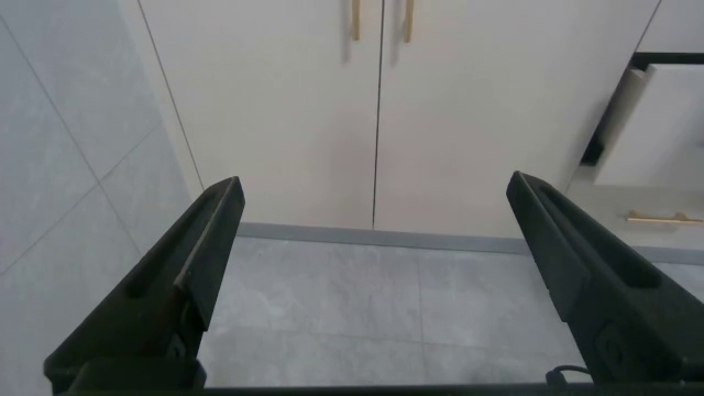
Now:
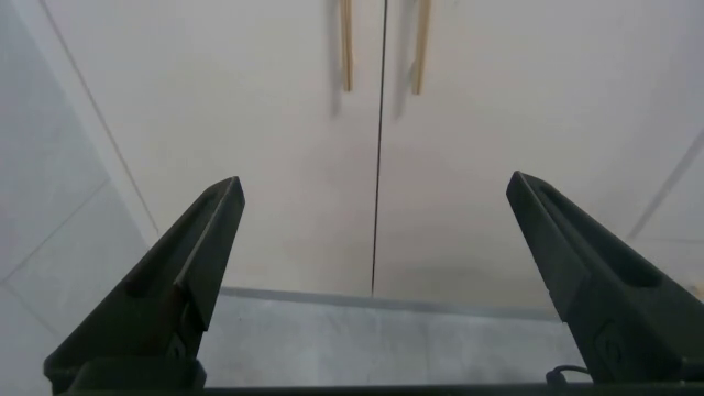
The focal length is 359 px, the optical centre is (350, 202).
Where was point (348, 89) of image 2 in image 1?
[356, 39]
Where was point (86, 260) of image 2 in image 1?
[146, 181]
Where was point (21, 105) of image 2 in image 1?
[110, 50]
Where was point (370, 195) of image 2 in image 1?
[371, 131]
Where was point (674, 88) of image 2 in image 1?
[596, 38]
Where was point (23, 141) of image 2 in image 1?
[111, 78]
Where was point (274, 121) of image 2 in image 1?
[298, 67]
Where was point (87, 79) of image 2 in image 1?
[155, 34]
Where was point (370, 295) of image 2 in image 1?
[371, 227]
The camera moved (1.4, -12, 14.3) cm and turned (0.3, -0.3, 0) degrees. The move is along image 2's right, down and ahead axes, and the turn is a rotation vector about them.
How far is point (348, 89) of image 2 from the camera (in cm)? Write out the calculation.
Same point in image 1: (356, 39)
Lens distortion: small
Corrected for the turn = (356, 39) rotated by (-0.3, 0.3, 0) degrees = (358, 41)
Disparity in y = 41 - 89 = -48 px
Pixels from centre = 41 - 202 = -161 px
Depth = (focal length * move down - pixels from centre * move ahead) / disparity = (359 * (-12) - (-161) * 14.3) / (-48) = (-4308 - (-2302.3)) / (-48) = -2005.7 / (-48) = 41.8 cm
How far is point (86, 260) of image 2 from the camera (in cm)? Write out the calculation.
Same point in image 1: (146, 181)
Lens distortion: small
Corrected for the turn = (146, 181) rotated by (-0.3, 0.3, 0) degrees = (149, 183)
Disparity in y = 183 - 260 = -77 px
Pixels from centre = 183 - 202 = -19 px
Depth = (focal length * move down - pixels from centre * move ahead) / disparity = (359 * (-12) - (-19) * 14.3) / (-77) = (-4308 - (-271.7)) / (-77) = -4036.3 / (-77) = 52.4 cm
